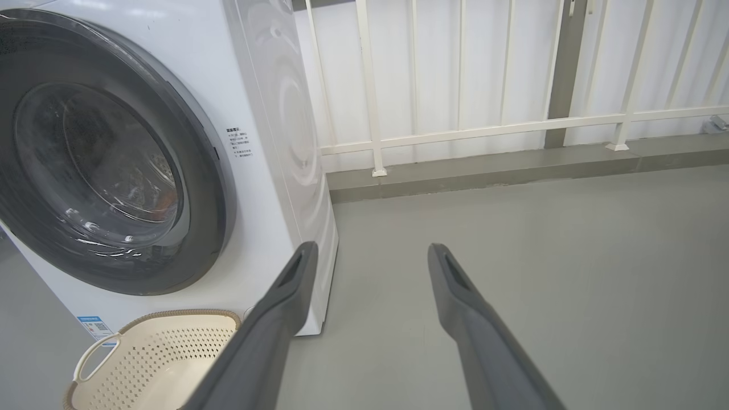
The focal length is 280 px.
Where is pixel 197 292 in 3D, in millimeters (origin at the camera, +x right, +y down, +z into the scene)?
(-337, 179, 559)

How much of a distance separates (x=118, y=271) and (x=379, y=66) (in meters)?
1.050

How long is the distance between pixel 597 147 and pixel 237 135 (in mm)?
1497

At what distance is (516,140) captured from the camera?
1313 mm

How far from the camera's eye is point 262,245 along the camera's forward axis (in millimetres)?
502

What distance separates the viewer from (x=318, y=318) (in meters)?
0.608

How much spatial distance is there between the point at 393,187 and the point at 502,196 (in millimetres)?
437

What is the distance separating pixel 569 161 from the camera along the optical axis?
1166mm

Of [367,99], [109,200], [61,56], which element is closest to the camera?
[61,56]

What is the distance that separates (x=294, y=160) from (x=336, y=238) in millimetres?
388

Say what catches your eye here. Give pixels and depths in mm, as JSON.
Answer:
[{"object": "low concrete kerb", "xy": [513, 170], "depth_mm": 1169}, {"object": "white railing", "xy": [455, 134], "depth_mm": 1180}]

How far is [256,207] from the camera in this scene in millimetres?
468

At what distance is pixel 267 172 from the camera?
44.3 cm

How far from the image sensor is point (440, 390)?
0.486 meters

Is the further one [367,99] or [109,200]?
[367,99]

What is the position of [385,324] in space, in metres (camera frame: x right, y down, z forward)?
(0.049, 0.273, 0.632)

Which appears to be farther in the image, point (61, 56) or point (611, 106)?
point (611, 106)

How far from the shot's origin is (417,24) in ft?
3.449
